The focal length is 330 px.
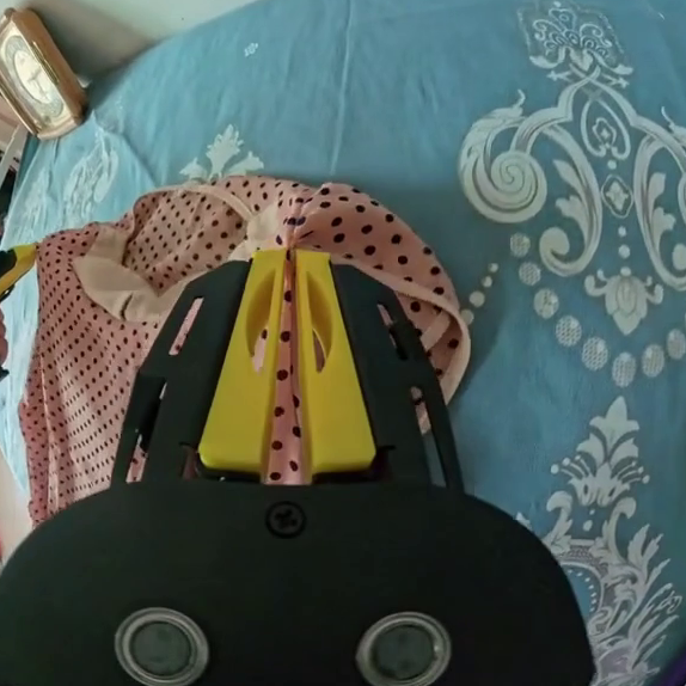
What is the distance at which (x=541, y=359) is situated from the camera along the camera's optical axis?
19.0 centimetres

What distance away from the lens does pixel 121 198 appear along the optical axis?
1.198 ft

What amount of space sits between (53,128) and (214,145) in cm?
70.8

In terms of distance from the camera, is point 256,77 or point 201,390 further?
point 256,77

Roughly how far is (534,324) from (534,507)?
113 millimetres

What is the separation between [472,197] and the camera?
0.208 metres

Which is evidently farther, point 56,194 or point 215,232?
point 56,194

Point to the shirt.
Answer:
(379,252)

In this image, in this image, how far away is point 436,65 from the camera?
0.214 metres

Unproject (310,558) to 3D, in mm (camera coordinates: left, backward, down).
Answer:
(4, -49, 35)

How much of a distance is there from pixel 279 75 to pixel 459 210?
0.248 metres

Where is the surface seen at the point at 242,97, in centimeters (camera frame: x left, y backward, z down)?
(10.8, -29.1, -27.1)

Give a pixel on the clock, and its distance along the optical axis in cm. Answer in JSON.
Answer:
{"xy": [30, 73], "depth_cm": 36.1}

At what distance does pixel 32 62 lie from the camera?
1.087 feet

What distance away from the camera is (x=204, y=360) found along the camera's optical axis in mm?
75

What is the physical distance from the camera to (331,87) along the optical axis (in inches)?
9.82

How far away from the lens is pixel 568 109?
0.179m

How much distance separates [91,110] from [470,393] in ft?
2.759

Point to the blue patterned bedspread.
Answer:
(618, 73)

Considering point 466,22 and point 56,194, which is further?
point 56,194
